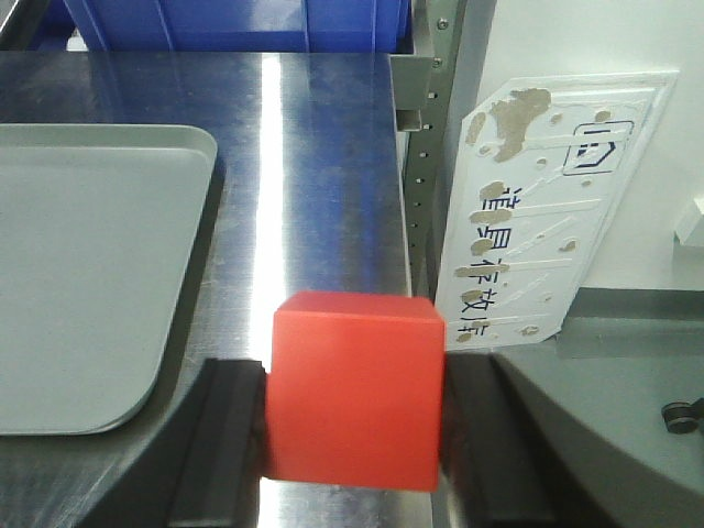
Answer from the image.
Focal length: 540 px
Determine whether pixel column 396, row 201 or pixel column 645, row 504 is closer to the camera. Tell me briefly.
Closer: pixel column 645, row 504
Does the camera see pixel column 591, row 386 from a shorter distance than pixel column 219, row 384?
Nope.
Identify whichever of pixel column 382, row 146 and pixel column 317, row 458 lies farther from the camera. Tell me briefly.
Pixel column 382, row 146 is further away.
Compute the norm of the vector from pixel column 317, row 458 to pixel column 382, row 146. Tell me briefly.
Approximately 352 millimeters.
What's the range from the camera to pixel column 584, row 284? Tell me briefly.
Around 1158 millimeters.
